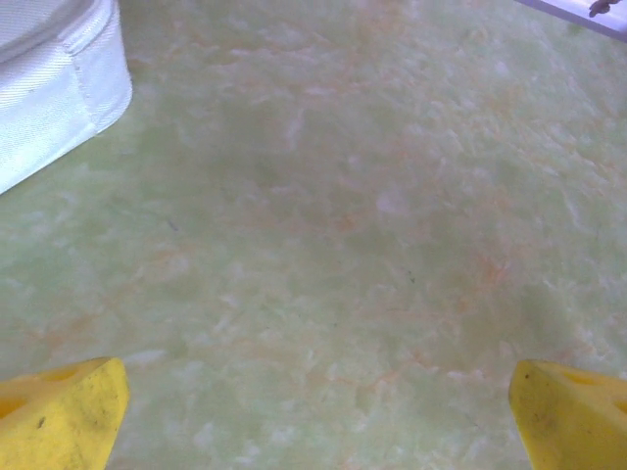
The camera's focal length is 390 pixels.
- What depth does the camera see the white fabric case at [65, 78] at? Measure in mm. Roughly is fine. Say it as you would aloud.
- one hundred ninety-five millimetres
